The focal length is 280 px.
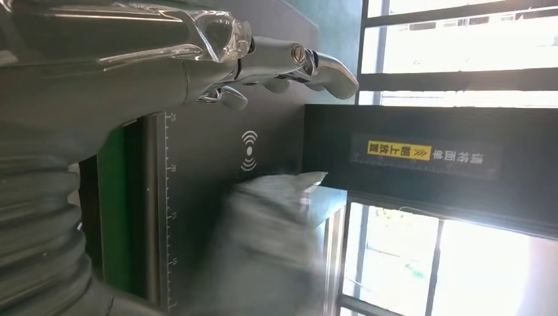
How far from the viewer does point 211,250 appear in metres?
0.30
